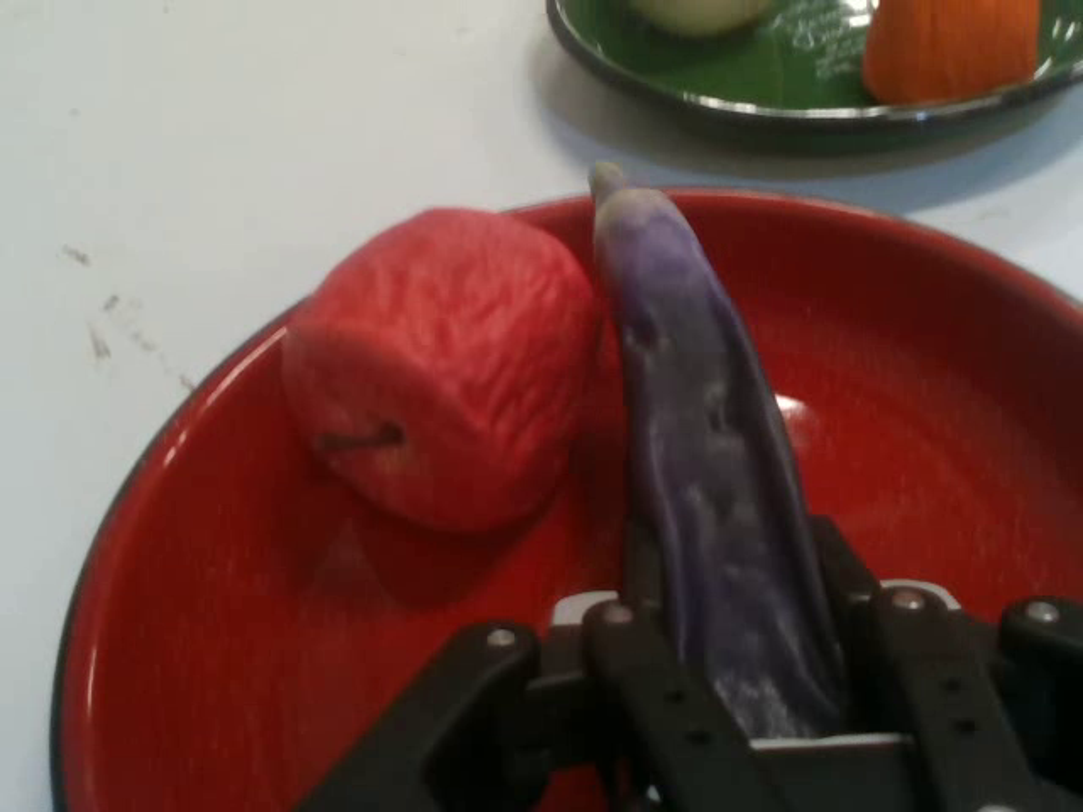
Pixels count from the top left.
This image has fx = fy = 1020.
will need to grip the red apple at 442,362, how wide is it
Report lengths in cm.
Something like 7 cm.
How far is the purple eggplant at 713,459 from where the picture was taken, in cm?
The depth is 19 cm.
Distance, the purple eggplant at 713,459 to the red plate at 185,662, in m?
About 0.12 m apart.
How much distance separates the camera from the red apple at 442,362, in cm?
About 21 cm from the camera.
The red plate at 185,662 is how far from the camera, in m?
I'd say 0.22 m.
